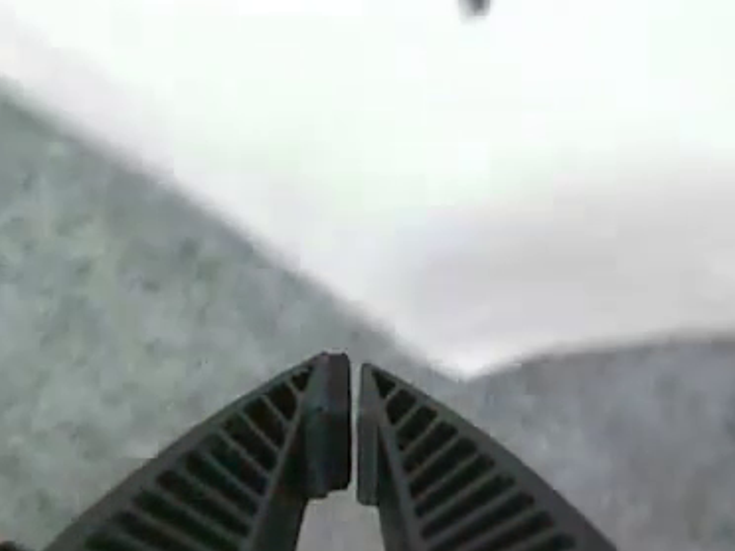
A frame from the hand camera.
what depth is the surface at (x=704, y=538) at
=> 18.2cm
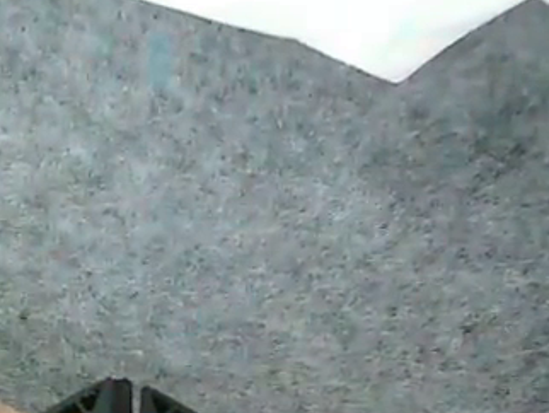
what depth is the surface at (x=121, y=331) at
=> 20.7cm
